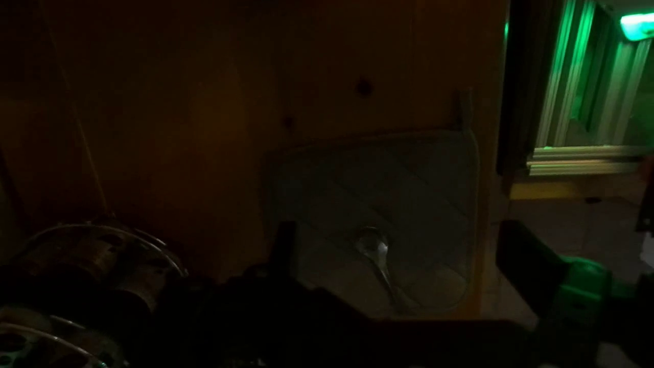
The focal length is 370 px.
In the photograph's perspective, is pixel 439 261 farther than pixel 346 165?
Yes

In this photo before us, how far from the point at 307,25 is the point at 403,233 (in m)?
0.221

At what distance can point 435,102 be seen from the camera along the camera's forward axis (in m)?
0.347

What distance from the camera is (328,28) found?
323 mm

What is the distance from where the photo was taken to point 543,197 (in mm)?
532

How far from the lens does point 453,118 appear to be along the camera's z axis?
352 mm

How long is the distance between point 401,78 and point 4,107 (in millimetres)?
361

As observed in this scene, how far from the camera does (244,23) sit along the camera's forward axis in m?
0.320

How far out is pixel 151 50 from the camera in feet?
1.070

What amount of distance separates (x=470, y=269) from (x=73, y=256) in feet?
1.245

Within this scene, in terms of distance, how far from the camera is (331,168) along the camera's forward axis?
1.198ft

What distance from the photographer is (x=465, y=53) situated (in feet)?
1.090

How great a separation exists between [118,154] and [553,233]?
1.456 meters

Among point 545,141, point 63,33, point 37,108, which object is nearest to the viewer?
point 63,33

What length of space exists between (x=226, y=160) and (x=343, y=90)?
5.14 inches

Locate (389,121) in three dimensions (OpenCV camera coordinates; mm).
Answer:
(56, -61, 353)

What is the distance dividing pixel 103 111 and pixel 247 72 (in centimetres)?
13.9

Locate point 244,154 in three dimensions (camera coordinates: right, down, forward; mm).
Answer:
(-82, -30, 362)

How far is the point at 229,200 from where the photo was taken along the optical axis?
379mm

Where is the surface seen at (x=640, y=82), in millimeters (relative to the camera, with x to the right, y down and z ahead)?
(369, -123, 445)

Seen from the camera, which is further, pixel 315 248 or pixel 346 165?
pixel 315 248

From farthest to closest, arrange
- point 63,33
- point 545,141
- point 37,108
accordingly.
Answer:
point 545,141
point 37,108
point 63,33

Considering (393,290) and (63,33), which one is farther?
(393,290)
